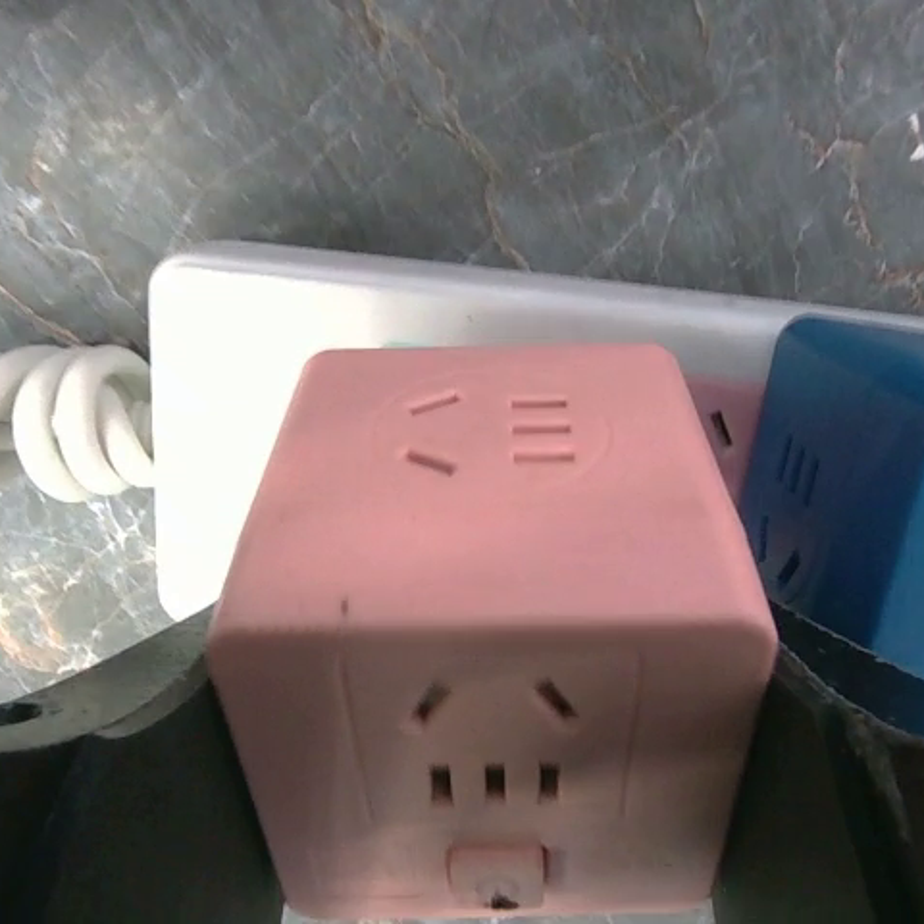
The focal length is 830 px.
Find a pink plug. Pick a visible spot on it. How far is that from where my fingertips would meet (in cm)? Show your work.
Where the fingertips would meet: at (497, 558), depth ≈ 15.0 cm
Pink plug: at (495, 634), depth ≈ 8.9 cm
Ahead = object depth - fingertip depth = 8.9 - 15.0 = -6.1 cm
Right of the fingertips ≈ 0.0 cm
Down from the fingertips ≈ 0.1 cm
Straight-line distance = sqrt(ahead^2 + right^2 + down^2) = sqrt((-6.1)^2 + 0.0^2 + 0.1^2) = 6.1 cm
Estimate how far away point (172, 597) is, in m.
0.171
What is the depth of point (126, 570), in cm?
20.4
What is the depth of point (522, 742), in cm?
9.7
